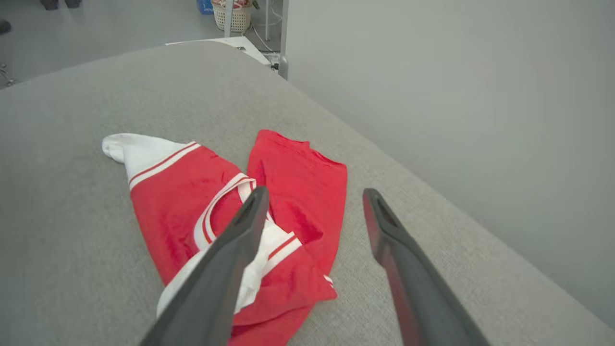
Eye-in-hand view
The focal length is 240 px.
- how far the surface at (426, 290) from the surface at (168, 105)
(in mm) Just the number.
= 404
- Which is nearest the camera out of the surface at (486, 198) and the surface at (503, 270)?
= surface at (503, 270)
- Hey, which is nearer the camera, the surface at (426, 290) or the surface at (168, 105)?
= surface at (426, 290)
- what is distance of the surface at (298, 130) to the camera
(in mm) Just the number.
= 363
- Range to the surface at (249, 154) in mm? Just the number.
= 317
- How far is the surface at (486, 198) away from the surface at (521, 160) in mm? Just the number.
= 111
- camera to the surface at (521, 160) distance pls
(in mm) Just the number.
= 412
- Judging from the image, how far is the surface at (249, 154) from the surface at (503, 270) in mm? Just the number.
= 348
